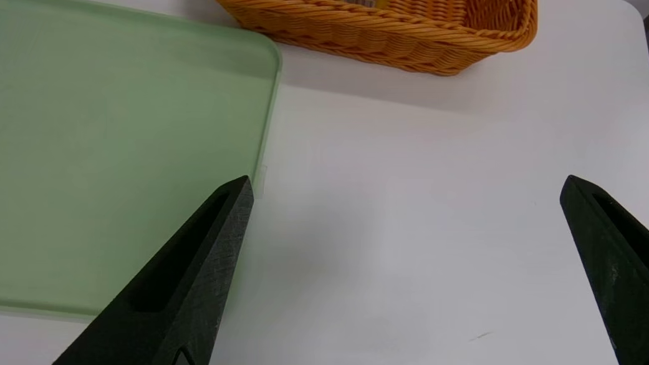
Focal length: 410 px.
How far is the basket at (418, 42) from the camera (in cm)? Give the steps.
Real size ≈ 25.9 cm
Opposite edges: (242, 27), (535, 27)
Apparent size = 535 − 242 = 293 px
Distance = focal length × real size ÷ apparent size = 410 × 25.9 ÷ 293 = 36.2 cm
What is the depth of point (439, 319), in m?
0.325
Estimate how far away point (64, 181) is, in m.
0.315
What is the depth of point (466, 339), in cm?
32.3
